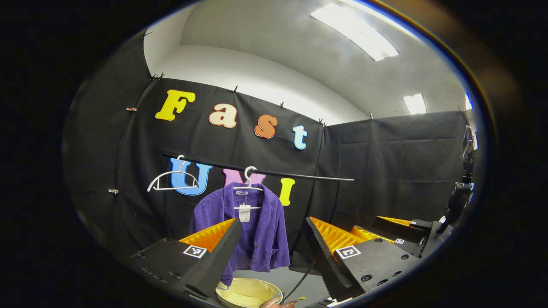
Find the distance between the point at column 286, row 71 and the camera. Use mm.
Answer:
1839 millimetres.
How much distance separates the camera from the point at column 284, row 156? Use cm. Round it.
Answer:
124 centimetres.
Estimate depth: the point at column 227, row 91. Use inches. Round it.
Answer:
43 inches.
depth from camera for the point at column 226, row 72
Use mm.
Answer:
1380 millimetres.
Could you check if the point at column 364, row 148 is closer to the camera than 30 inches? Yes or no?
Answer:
No.
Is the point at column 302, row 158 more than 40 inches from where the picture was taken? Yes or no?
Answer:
Yes.
